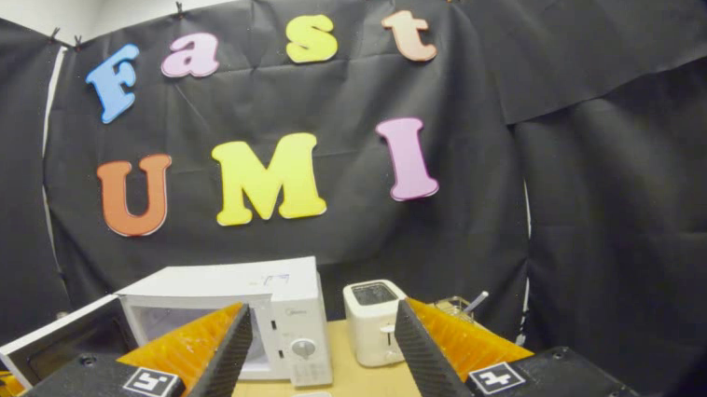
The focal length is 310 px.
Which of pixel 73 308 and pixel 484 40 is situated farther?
pixel 484 40

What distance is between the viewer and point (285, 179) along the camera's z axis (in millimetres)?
926

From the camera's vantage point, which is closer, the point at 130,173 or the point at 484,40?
the point at 130,173

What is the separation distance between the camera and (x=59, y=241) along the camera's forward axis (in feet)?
2.111

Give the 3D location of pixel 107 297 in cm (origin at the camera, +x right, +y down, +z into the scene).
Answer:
(-45.9, 22.8, 39.7)

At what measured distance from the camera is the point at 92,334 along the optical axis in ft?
1.002

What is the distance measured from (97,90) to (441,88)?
51.77 inches

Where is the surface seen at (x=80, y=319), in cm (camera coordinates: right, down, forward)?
(-42.6, 23.4, 28.8)

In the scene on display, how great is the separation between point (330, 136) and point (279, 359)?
2.476 ft

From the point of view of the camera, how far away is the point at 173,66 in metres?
0.861

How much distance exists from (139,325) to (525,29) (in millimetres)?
1461

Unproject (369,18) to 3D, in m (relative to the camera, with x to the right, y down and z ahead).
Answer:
(0.095, -0.814, 0.993)

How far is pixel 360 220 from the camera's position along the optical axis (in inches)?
37.24

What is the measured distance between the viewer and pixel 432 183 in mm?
983

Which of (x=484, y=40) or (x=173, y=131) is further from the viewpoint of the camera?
(x=484, y=40)

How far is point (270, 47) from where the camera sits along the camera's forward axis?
36.68 inches

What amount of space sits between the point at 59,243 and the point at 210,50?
100.0 centimetres

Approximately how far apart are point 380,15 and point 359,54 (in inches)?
10.33

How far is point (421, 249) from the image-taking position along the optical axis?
3.213 feet

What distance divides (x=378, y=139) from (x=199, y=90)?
659 millimetres

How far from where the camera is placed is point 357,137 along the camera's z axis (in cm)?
96.5
